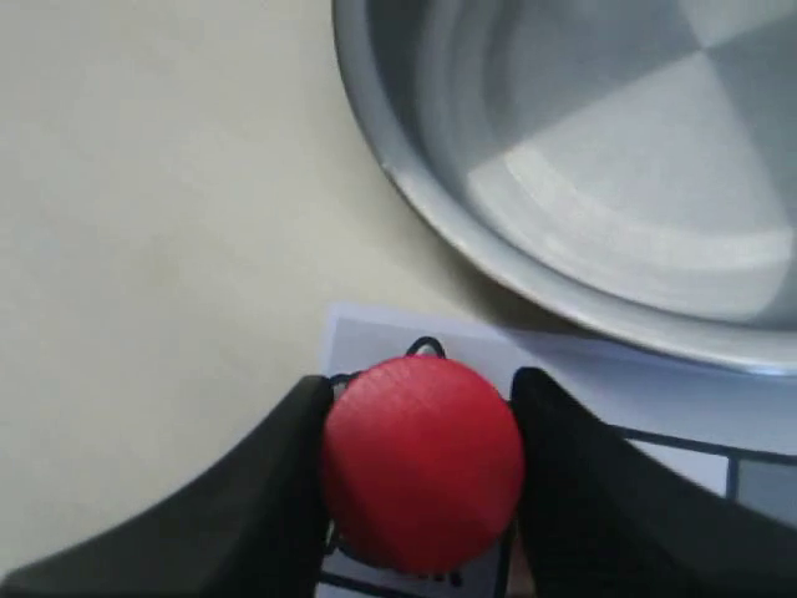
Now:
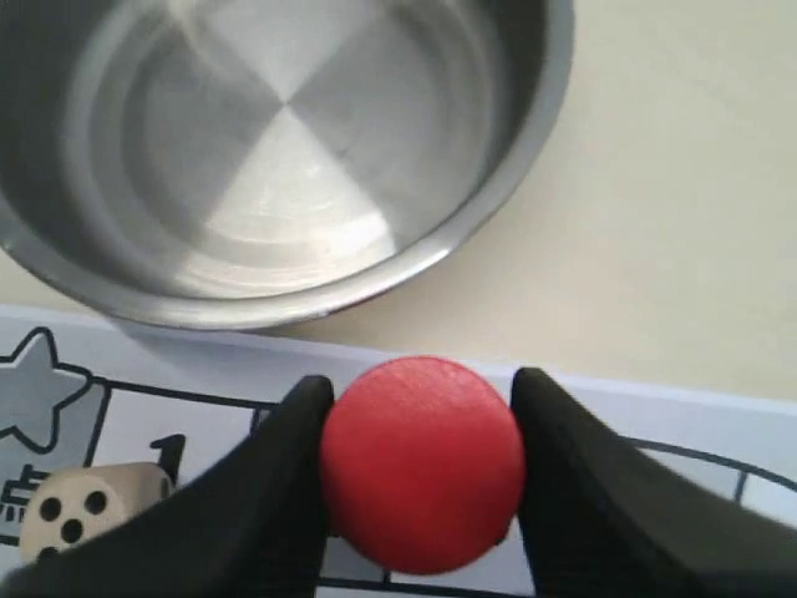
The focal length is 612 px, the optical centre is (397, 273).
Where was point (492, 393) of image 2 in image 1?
moved
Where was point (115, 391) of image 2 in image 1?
hidden
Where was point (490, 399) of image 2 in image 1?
moved
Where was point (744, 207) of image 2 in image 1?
out of view
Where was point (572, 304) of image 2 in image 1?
out of view
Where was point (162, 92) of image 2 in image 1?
[535, 45]
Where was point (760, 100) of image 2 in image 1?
out of view
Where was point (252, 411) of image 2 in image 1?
[721, 458]
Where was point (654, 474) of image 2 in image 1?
on the gripper
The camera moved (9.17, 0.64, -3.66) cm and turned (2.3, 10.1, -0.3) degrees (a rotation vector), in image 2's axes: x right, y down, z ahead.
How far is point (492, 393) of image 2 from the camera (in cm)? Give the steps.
In image 1: it moved, so can't triangulate
Depth by eye ≈ 10.0 cm
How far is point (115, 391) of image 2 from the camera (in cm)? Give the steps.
In image 1: hidden, so can't triangulate
Depth by eye ≈ 19.0 cm
